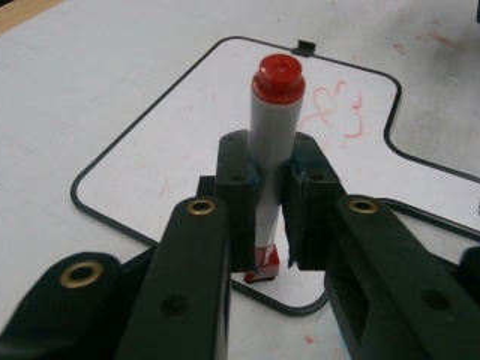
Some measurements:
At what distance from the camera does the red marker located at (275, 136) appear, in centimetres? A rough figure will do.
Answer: 9 centimetres
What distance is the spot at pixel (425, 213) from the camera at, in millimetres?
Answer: 178 millimetres
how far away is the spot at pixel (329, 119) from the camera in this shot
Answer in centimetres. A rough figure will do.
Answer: 23 centimetres
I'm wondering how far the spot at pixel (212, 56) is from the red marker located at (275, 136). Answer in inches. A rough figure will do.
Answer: 9 inches
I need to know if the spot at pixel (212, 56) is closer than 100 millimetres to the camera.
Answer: nope
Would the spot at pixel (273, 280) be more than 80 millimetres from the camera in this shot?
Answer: yep
